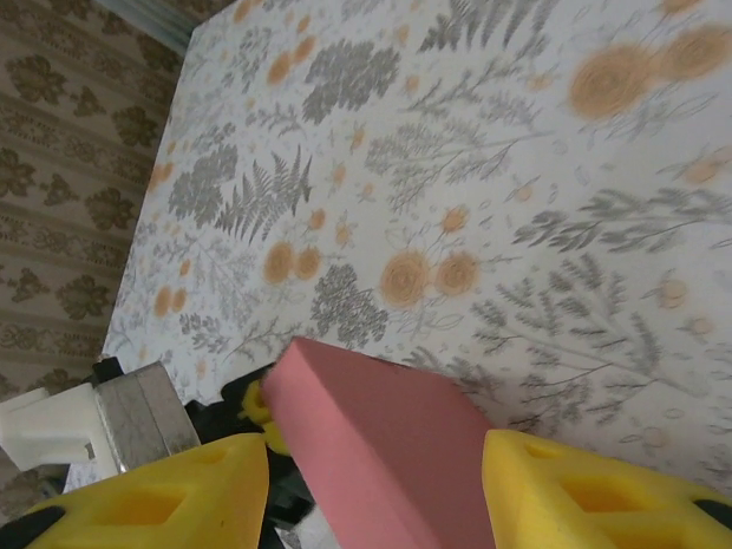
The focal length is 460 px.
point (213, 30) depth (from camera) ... 676 millimeters
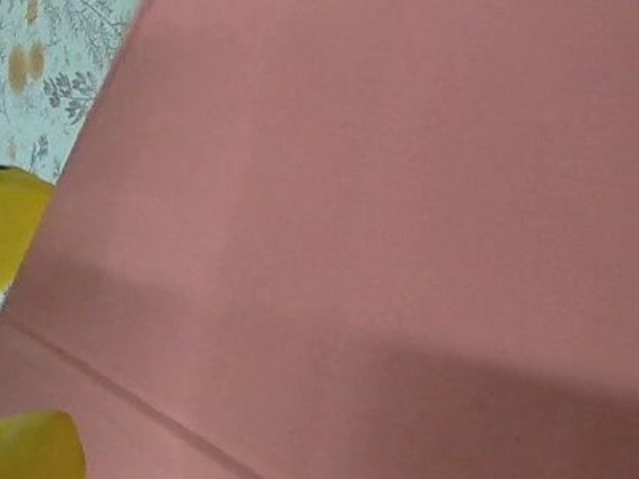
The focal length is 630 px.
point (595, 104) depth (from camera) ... 104 millimeters
